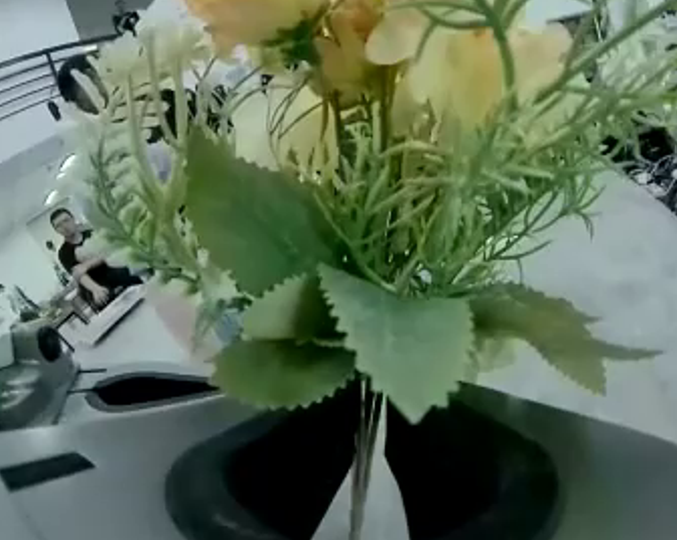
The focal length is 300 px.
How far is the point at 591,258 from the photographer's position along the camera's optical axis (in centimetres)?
24.0

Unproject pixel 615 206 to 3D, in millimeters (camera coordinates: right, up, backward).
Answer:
(325, 65, -269)

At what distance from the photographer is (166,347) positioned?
490 millimetres

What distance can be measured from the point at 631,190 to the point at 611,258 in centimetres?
14.3

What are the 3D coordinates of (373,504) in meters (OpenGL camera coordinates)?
(0.020, -0.158, -0.182)

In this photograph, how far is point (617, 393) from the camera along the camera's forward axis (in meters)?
0.150

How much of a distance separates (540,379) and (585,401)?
0.116ft

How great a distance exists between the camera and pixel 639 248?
8.36 inches

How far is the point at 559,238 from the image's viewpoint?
0.925 ft

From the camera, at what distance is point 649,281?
0.611 feet

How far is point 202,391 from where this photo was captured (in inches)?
6.30

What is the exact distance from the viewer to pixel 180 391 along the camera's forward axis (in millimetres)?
165

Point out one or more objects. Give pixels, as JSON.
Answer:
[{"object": "yellow bouquet", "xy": [365, 87]}]
